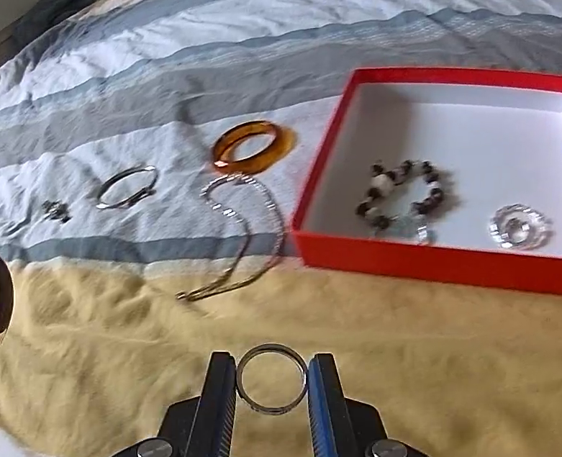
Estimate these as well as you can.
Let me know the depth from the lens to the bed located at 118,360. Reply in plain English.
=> Looks like 271 millimetres.
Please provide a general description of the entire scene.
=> Several pieces of jewellery are laid out on striped fabric in white, grey and blue, with a yellow fabric area in the foreground. A red box with a white interior stands at the right and holds some of the jewellery. At the bottom of the view, a dark two-fingered gripper is positioned at a silver-coloured ring-shaped item.
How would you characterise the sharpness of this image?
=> The image is somewhat soft, with fine details appearing slightly blurred.
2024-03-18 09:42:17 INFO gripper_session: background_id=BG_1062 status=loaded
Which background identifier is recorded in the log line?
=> BG_1062
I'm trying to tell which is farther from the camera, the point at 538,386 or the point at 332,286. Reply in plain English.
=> The point at 332,286, I'd say.
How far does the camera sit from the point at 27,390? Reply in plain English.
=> 270 millimetres from the camera.
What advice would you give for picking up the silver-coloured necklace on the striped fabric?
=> It should be lifted gently and slowly so that the strand does not tangle or snag on the fabric.
